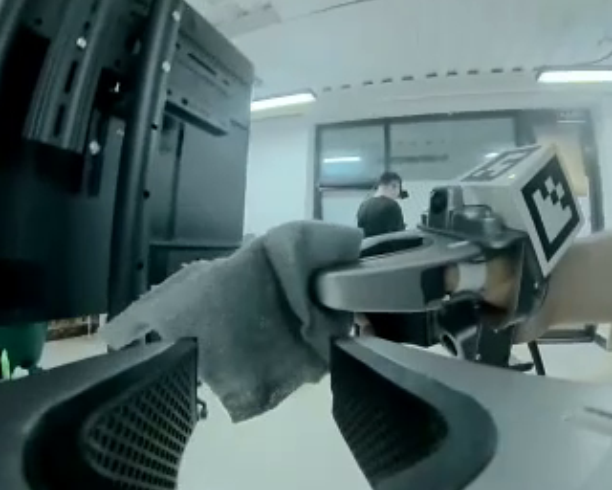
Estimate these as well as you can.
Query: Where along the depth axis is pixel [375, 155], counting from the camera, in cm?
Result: about 373 centimetres
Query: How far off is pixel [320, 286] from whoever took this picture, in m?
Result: about 0.17 metres
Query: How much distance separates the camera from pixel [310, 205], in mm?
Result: about 3862 millimetres
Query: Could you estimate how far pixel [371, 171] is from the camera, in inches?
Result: about 148 inches
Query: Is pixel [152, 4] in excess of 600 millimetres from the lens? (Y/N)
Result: N
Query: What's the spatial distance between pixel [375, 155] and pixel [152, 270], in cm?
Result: about 369 centimetres
